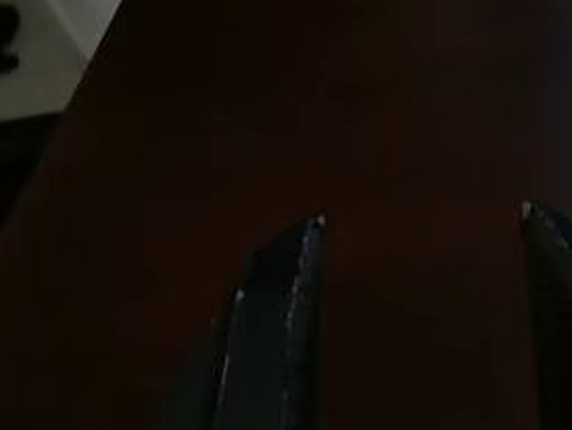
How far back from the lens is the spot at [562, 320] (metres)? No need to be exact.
0.09
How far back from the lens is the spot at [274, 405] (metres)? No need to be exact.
0.08
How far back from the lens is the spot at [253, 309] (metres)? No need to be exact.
0.09
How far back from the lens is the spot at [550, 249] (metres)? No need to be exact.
0.10
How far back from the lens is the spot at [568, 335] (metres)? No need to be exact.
0.09
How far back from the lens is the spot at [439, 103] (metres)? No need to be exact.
0.42
